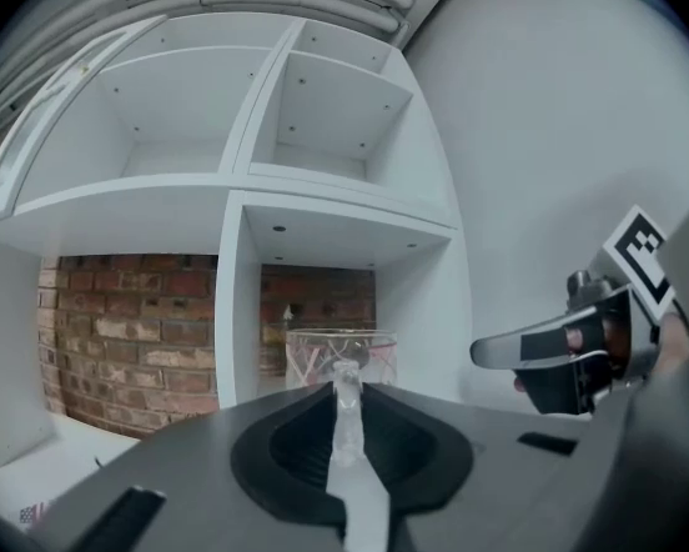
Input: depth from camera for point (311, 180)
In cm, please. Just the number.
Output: 18.2
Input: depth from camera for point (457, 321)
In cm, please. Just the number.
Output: 22.7
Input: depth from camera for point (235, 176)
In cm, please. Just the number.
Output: 15.6
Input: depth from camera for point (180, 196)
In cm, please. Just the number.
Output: 15.3
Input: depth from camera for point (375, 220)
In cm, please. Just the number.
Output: 20.0
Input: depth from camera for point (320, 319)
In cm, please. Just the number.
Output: 46.9
